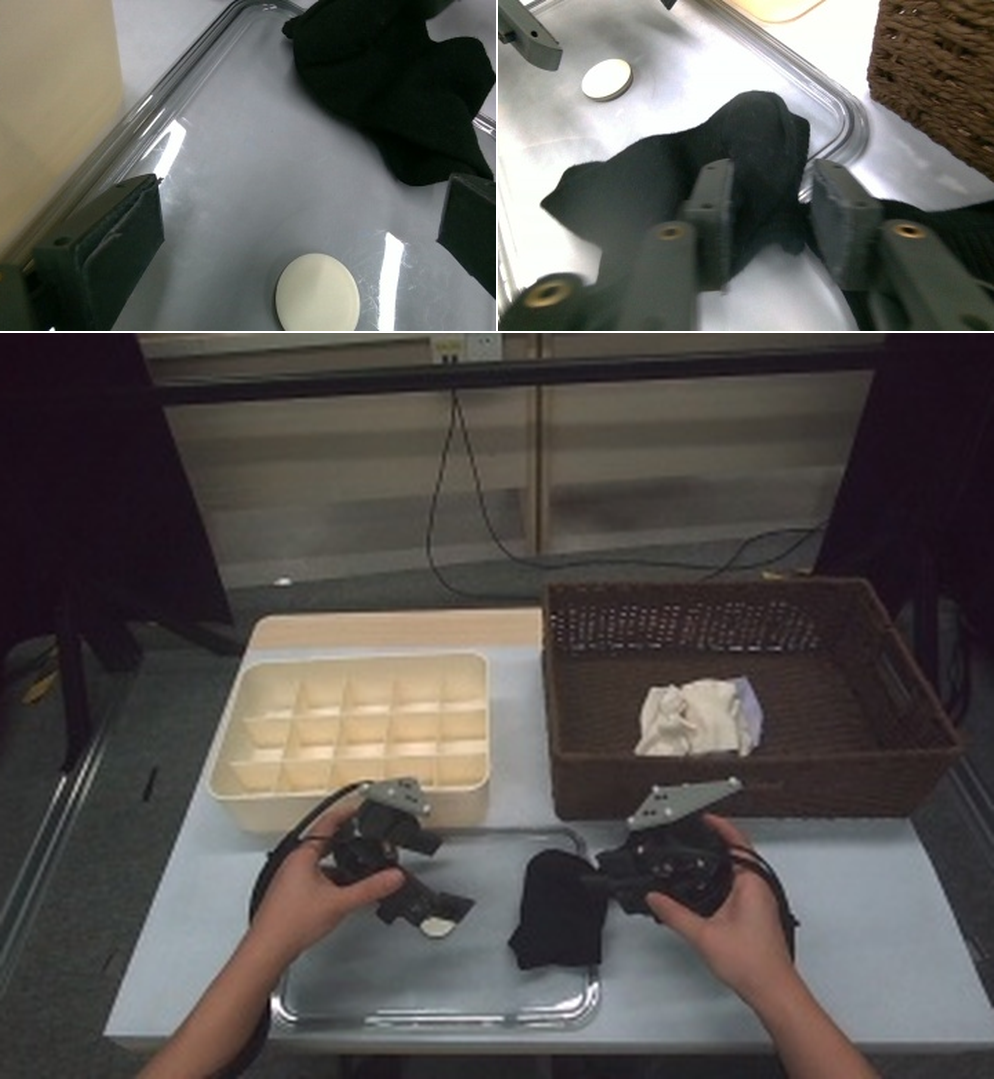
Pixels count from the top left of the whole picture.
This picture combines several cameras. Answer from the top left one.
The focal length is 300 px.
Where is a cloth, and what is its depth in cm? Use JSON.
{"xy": [400, 89], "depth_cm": 15.4}
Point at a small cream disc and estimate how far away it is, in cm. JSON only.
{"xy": [317, 291], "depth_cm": 11.7}
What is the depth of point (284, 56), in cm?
16.9
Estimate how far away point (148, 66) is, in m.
0.14
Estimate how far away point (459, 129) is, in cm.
14.4
